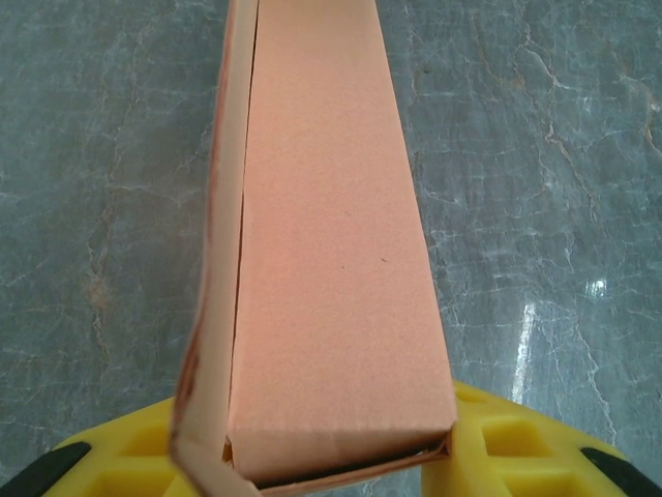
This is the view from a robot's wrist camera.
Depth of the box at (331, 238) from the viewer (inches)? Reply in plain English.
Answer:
From the viewpoint of this photo, the box at (331, 238) is 3.3 in away.
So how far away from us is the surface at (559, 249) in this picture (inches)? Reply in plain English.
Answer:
The range from the camera to the surface at (559, 249) is 8.9 in.
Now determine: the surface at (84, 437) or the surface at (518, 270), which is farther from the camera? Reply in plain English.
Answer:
Looking at the surface at (84, 437) and the surface at (518, 270), the one further back is the surface at (518, 270).
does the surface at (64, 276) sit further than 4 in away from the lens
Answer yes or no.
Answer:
Yes
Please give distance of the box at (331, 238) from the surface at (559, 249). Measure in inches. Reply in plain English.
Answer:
Between the box at (331, 238) and the surface at (559, 249), the distance is 7.6 in.
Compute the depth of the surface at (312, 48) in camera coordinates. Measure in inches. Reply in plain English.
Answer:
The surface at (312, 48) sits 4.5 in from the camera.
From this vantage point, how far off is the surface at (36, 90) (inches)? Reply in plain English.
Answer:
The surface at (36, 90) lies at roughly 9.8 in from the camera.
